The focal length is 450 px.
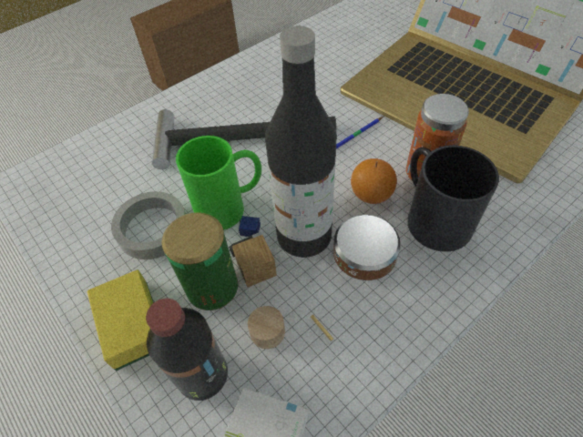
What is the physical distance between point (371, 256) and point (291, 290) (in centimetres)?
10.9

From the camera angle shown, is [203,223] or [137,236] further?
[137,236]

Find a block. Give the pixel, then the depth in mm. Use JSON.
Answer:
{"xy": [249, 226], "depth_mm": 618}

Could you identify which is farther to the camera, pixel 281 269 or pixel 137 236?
pixel 137 236

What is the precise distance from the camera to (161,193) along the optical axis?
25.64 inches

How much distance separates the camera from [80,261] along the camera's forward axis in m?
0.618

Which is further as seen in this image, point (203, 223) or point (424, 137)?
point (424, 137)

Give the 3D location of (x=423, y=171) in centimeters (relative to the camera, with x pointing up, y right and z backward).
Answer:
(5.6, 15.9, -54.4)

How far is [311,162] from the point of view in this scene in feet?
1.508

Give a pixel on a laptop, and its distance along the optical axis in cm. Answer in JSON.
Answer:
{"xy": [497, 69], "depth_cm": 80.6}

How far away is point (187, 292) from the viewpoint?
21.20 inches

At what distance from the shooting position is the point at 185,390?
0.472m

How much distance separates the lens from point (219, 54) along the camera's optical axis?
76.15 inches

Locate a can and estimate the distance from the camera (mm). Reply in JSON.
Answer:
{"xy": [366, 247], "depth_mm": 571}

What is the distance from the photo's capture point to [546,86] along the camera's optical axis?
0.772 m

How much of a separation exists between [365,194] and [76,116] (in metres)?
1.645

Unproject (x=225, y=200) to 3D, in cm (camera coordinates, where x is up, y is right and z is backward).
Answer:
(2.3, -8.6, -59.3)

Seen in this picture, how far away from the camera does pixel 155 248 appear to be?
599mm

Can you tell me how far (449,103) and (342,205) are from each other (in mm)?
199

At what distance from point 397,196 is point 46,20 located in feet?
7.783

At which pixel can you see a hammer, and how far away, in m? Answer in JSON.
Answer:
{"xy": [183, 136], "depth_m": 0.721}
